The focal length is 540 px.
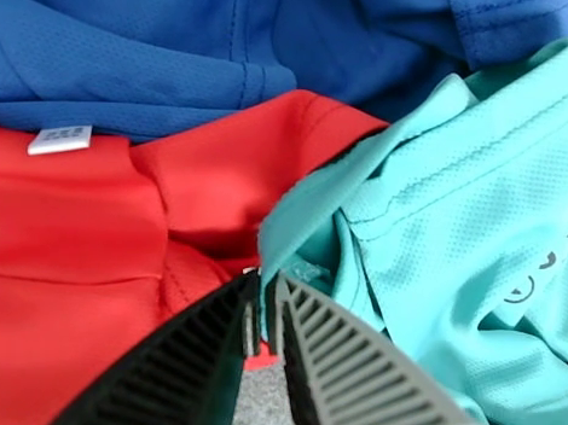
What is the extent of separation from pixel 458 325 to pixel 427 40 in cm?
9.1

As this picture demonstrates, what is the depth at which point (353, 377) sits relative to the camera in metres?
0.09

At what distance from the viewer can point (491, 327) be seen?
175 millimetres

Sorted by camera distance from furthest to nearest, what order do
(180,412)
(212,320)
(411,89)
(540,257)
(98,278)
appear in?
1. (411,89)
2. (540,257)
3. (98,278)
4. (212,320)
5. (180,412)

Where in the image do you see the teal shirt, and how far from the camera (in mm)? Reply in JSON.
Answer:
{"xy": [474, 228], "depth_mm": 150}

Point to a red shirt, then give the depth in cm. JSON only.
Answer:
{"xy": [39, 277], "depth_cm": 13.6}

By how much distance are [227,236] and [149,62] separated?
0.05 metres

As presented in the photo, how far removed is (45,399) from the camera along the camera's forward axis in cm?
13.1

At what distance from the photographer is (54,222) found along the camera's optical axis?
0.14 metres

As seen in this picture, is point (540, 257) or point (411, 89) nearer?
point (540, 257)

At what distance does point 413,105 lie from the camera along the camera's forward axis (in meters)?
0.18

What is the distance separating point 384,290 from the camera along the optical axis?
151 mm

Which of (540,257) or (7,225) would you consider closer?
(7,225)

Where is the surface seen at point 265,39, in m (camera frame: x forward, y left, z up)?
(0.174, 0.006, 0.056)

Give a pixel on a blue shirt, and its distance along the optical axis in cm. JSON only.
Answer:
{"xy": [207, 1], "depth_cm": 15.9}

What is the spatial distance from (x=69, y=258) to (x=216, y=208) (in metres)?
0.04

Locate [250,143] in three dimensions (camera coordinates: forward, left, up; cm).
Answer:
(15.2, 0.9, 1.9)

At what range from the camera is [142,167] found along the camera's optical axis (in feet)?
0.47

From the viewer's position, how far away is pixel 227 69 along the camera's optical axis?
149 mm

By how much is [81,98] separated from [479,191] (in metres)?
0.11
